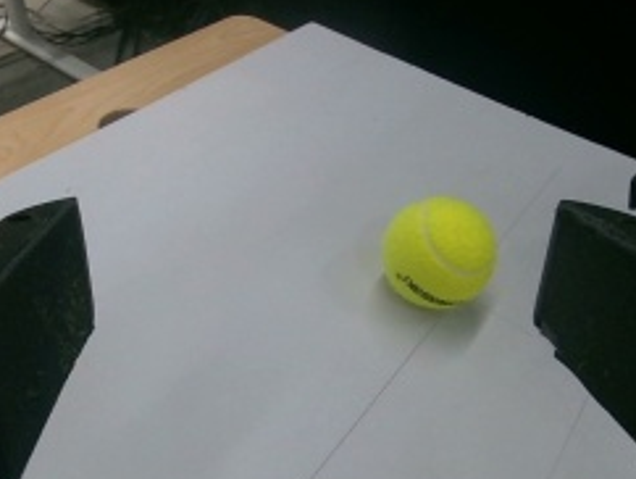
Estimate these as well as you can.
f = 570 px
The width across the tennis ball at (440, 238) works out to 6.1 centimetres.
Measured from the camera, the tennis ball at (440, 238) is 31.4 centimetres away.
